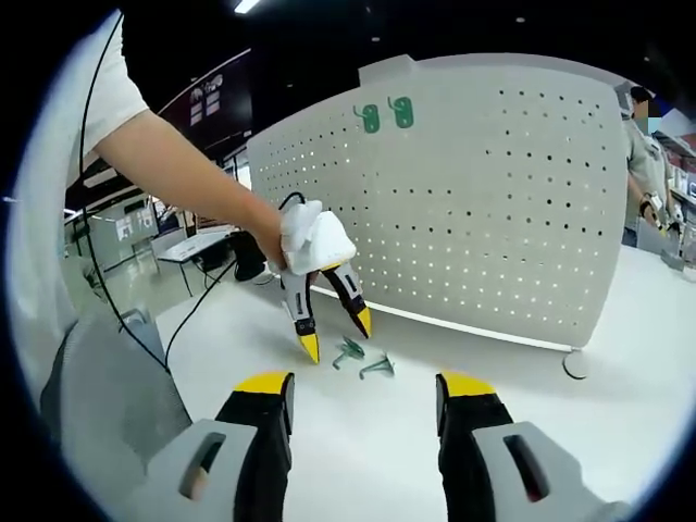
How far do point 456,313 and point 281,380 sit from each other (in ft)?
0.95

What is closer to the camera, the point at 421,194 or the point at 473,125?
the point at 473,125

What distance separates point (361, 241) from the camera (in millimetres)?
376

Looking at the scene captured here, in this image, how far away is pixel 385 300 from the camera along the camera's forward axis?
0.40 meters

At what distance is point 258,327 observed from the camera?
1.258 feet

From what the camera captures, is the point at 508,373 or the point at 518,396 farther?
the point at 508,373

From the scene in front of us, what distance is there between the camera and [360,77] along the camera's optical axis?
2.30 meters

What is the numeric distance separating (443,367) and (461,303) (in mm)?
97

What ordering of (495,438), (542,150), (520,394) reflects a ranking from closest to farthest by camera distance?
1. (495,438)
2. (542,150)
3. (520,394)

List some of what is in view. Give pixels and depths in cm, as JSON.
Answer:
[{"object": "white perforated mounting plate", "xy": [489, 206], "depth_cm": 23.9}]

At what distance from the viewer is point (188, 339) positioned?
348mm

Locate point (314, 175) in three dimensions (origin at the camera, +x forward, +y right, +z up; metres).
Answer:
(0.380, -0.083, 0.163)

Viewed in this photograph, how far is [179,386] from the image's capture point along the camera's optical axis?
0.774 ft

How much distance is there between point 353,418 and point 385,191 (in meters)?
0.29

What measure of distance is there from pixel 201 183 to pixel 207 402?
0.28 m

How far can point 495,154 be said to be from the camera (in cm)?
21.0

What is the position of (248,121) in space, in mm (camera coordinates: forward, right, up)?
(537, -345, 447)

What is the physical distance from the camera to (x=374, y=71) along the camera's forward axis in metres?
2.17
